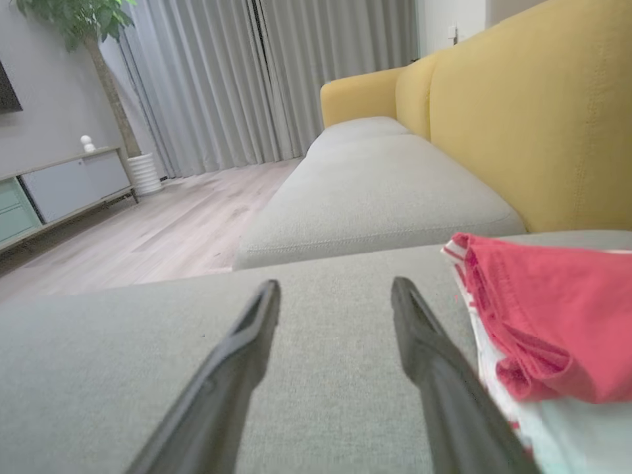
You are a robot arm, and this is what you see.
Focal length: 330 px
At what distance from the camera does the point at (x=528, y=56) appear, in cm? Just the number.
56.3
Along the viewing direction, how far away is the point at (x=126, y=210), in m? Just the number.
2.757
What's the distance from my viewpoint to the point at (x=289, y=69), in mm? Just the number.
3442
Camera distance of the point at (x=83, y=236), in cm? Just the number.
228.6
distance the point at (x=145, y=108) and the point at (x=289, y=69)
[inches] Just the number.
65.2
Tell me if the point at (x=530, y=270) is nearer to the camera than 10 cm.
no
